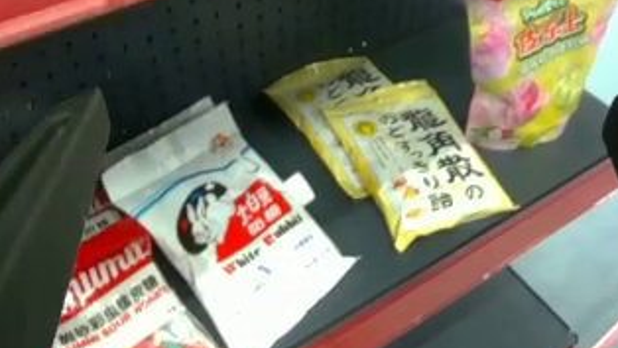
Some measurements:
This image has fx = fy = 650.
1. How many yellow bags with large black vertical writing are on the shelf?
There are two of them.
2. Find the distance between point (178,63) and the camera.
65.4 centimeters
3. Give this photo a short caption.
Candy bags on a store shelf
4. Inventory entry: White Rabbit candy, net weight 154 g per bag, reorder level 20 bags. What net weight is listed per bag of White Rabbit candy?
The listed net weight is 154 g per bag.
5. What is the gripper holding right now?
Nothing
